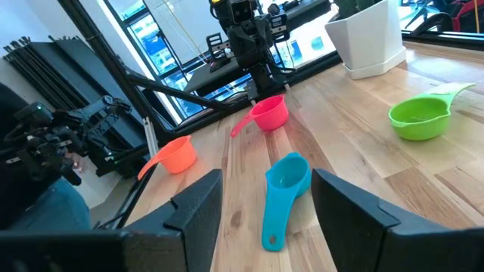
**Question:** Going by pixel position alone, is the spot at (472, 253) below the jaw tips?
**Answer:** Yes

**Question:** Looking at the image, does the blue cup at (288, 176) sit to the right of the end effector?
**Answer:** Yes

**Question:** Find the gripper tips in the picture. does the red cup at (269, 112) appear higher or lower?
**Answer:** Higher

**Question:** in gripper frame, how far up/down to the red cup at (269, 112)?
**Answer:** Down by 7.4cm

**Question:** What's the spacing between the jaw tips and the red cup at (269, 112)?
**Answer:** 39.8cm

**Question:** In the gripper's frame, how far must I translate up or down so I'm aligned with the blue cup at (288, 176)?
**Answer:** Down by 12.1cm

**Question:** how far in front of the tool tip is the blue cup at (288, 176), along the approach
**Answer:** 21.4cm

